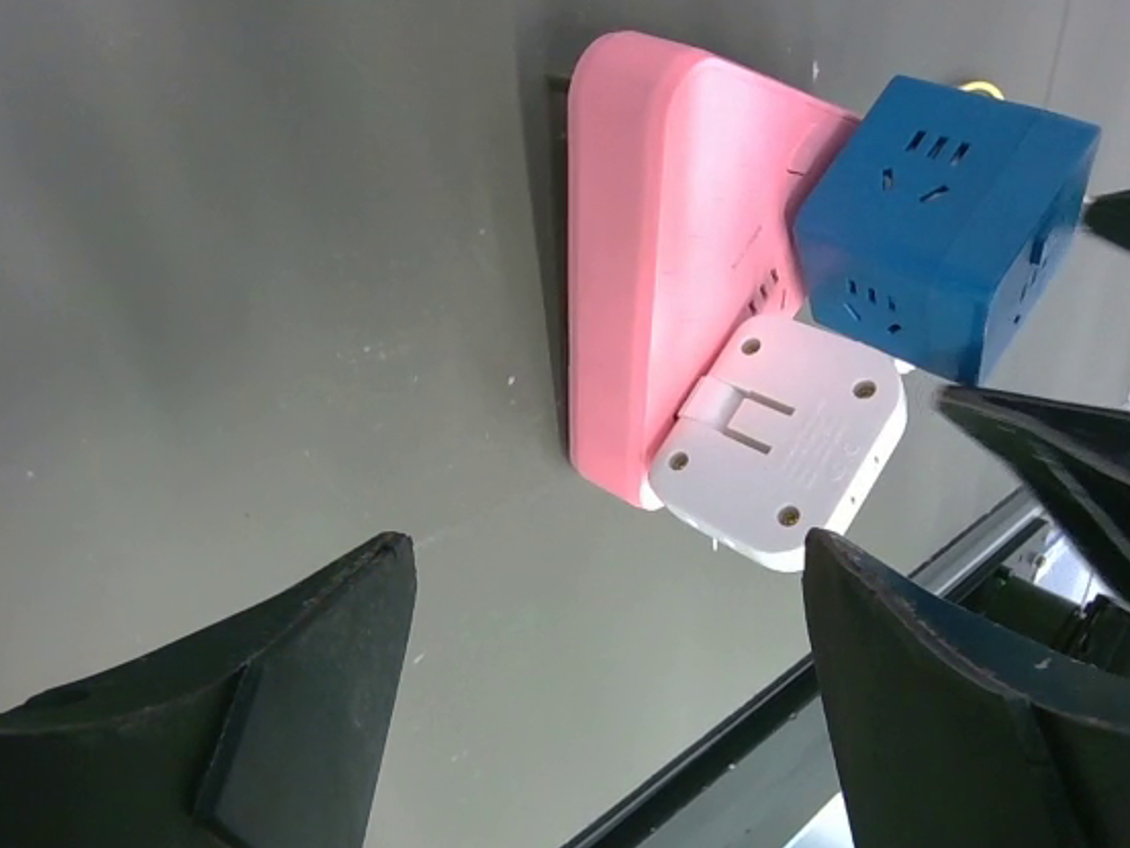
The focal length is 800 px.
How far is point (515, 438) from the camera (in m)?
0.24
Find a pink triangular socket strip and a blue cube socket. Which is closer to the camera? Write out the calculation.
Pink triangular socket strip: at (697, 156), depth ≈ 18.9 cm
Blue cube socket: at (932, 231), depth ≈ 21.0 cm
Depths: 18.9 < 21.0
Closer: pink triangular socket strip
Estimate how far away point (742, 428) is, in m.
0.22
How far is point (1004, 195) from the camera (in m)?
0.21
